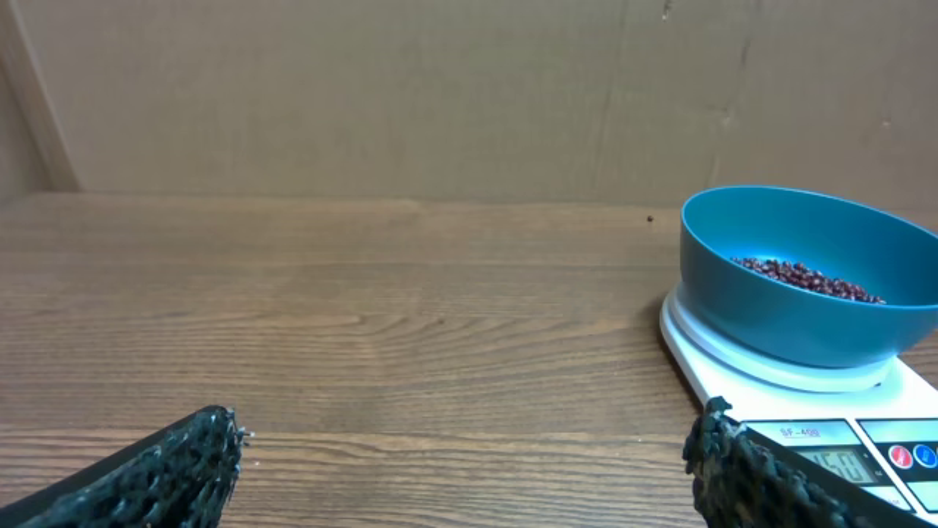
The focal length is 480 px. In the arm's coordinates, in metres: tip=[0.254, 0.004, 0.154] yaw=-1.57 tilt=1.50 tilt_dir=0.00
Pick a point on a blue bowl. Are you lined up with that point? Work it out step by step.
Blue bowl: at (855, 242)
Where the gripper would land if it went straight down: below the image
Error right in the image: about 0.302 m
Error up in the image: about 0.261 m
Image right, in the arm's axes = (cos(yaw), sin(yaw)) = (cos(-1.57), sin(-1.57)) = (0.001, -1.000)
Image up, in the arm's axes = (-sin(yaw), cos(yaw)) = (1.000, 0.001)
Move = error right * image right + error up * image up = 0.302 * (0.001, -1.000) + 0.261 * (1.000, 0.001) = (0.261, -0.302) m
Goal = tip + move = (0.254, 0.004) + (0.261, -0.302) = (0.515, -0.298) m
Length of the move = sqrt(0.261^2 + (-0.302)^2) = 0.399 m
Lined up (within 0.02 m)? 0.399 >= 0.02, so no
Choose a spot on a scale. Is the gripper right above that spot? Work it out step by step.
Scale: at (852, 417)
Where the gripper would land if it went straight down: below the image
Error right in the image: about 0.240 m
Error up in the image: about 0.138 m
Image right, in the arm's axes = (cos(yaw), sin(yaw)) = (cos(-1.57), sin(-1.57)) = (0.001, -1.000)
Image up, in the arm's axes = (-sin(yaw), cos(yaw)) = (1.000, 0.001)
Move = error right * image right + error up * image up = 0.240 * (0.001, -1.000) + 0.138 * (1.000, 0.001) = (0.138, -0.240) m
Goal = tip + move = (0.254, 0.004) + (0.138, -0.240) = (0.392, -0.236) m
Length of the move = sqrt(0.138^2 + (-0.240)^2) = 0.277 m
Lined up (within 0.02 m)? 0.277 >= 0.02, so no
